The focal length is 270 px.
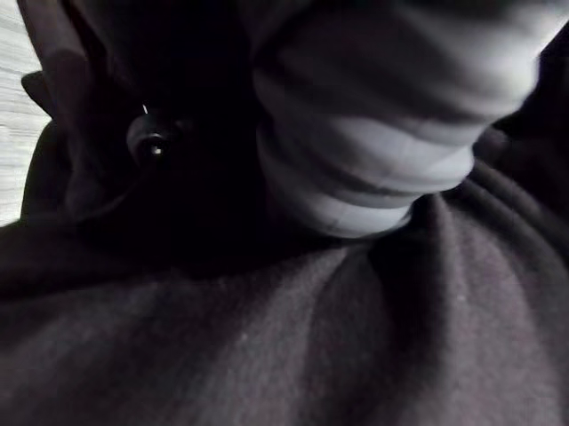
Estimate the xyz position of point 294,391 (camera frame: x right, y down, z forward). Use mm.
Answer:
(1, 42, 66)

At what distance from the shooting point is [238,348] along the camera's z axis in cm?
6.9

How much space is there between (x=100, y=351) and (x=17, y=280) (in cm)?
3.9

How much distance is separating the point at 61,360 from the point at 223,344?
0.040 metres

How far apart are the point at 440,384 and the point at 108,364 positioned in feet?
0.268

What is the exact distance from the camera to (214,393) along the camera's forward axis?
6.2cm

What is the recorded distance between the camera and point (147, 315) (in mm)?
77

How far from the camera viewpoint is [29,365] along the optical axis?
66 millimetres

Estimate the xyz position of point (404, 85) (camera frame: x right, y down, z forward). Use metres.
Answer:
(0.022, -0.026, 0.052)

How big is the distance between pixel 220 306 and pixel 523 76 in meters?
0.087

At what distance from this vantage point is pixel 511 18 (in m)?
0.043

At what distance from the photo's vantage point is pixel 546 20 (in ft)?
0.160

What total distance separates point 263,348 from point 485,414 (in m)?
0.062

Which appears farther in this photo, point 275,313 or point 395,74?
point 275,313

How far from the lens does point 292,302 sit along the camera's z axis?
0.078m

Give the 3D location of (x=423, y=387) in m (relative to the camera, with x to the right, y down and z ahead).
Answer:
(0.032, 0.040, 0.064)

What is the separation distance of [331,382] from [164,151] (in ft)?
0.277

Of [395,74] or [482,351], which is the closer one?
[395,74]

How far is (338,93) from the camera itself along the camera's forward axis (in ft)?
0.182

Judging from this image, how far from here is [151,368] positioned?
6.6 cm
